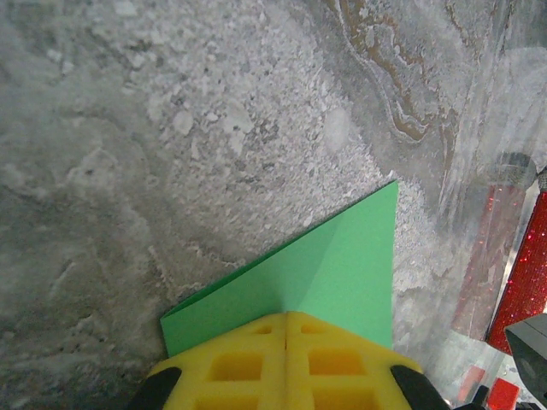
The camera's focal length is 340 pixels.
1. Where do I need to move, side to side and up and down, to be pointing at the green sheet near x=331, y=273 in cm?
1.6 cm to the right; 0.5 cm up
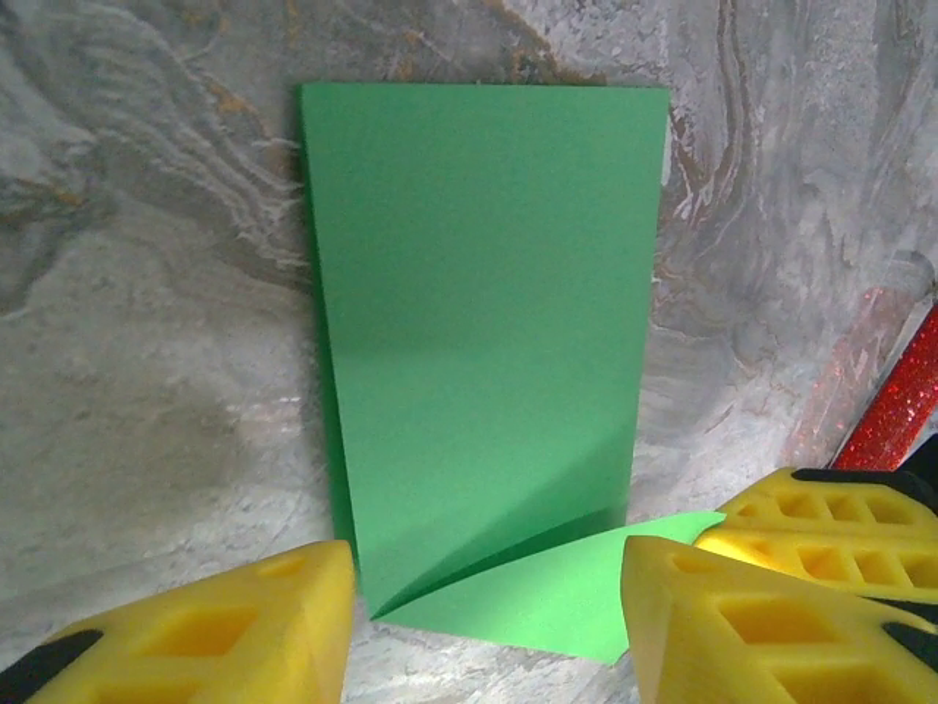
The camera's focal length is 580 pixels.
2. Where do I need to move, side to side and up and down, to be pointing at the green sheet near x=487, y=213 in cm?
0.0 cm to the right; 4.8 cm up
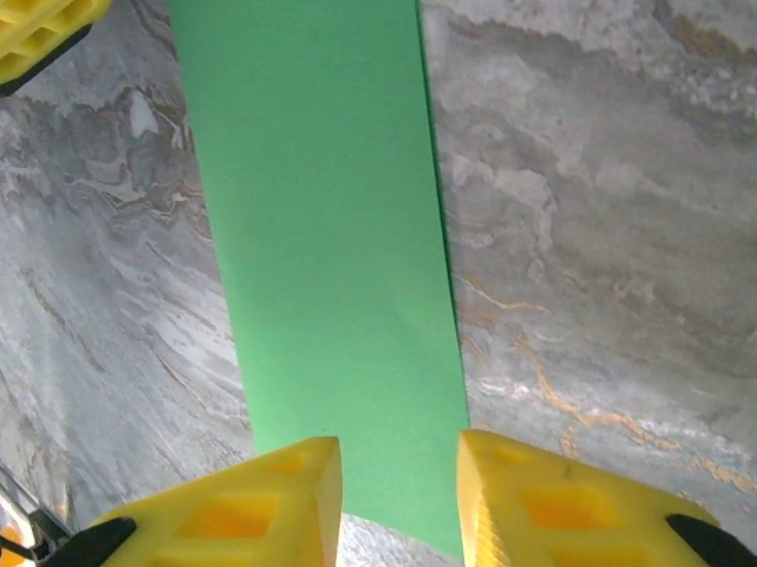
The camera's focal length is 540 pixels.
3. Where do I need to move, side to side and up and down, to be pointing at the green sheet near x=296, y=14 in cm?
2.7 cm to the left; 6.8 cm up
